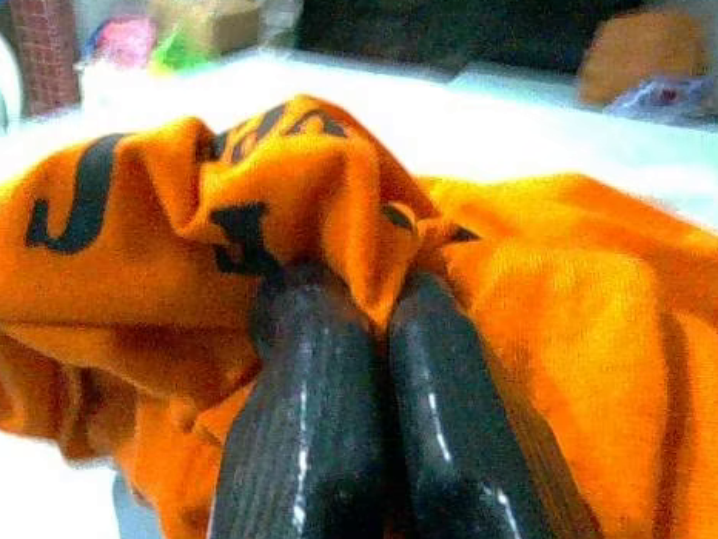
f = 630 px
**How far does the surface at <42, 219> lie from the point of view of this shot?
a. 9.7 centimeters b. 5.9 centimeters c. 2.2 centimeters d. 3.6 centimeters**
a

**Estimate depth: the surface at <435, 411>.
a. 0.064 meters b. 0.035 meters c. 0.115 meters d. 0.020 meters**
a

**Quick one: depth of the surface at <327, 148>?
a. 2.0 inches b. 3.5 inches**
b

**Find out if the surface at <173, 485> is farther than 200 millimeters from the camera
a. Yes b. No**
b

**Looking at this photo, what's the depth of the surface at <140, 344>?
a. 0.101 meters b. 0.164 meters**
a

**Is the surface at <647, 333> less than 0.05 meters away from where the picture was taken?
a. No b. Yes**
a

